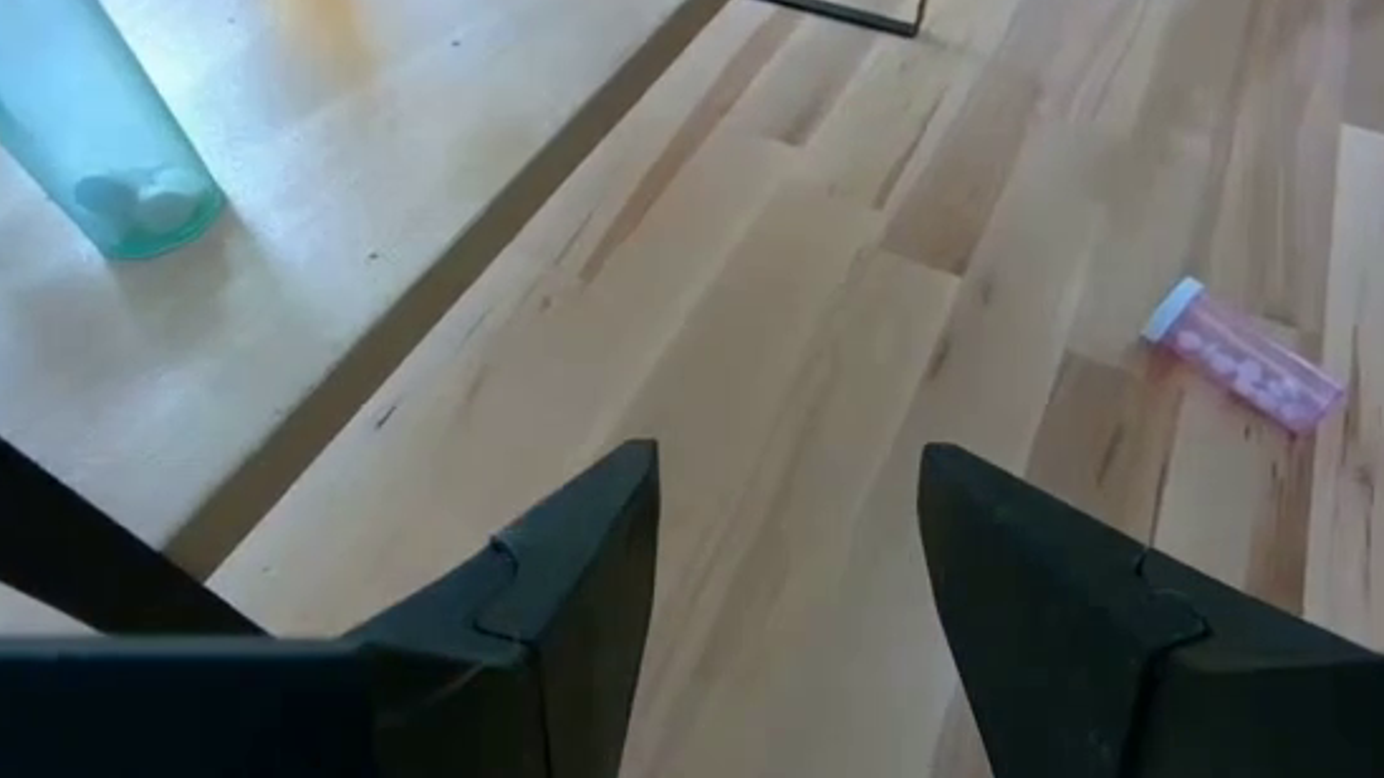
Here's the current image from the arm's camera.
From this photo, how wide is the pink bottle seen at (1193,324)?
Roughly 21 mm.

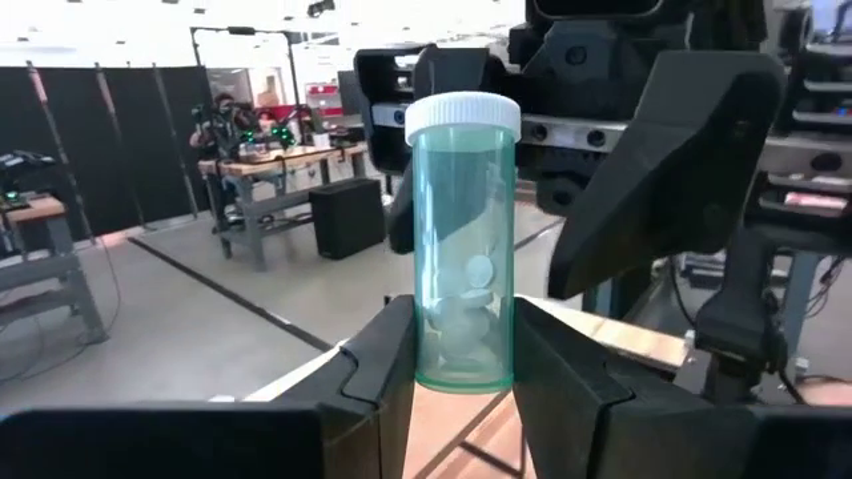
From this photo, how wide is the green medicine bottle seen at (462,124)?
Roughly 22 mm.

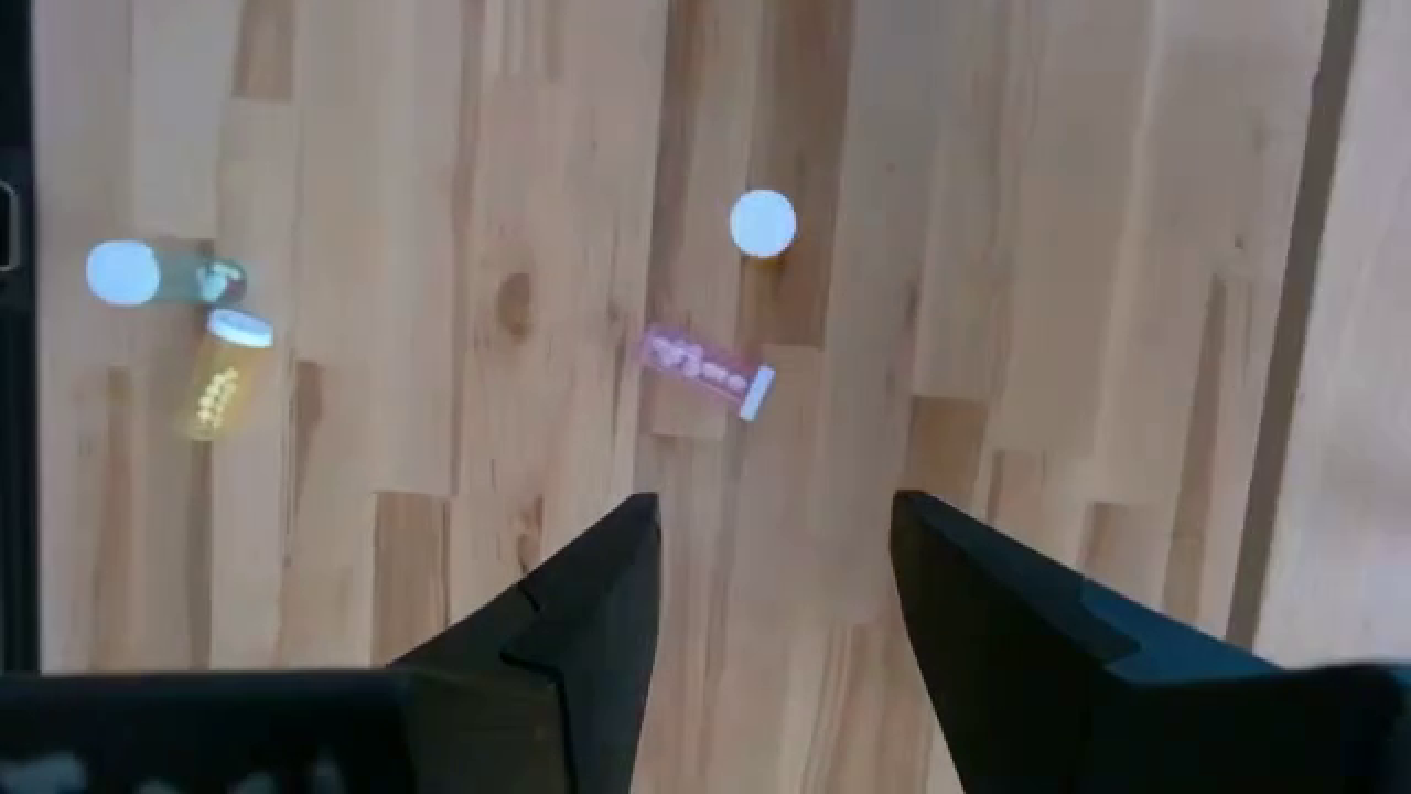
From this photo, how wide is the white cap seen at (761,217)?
Roughly 25 mm.

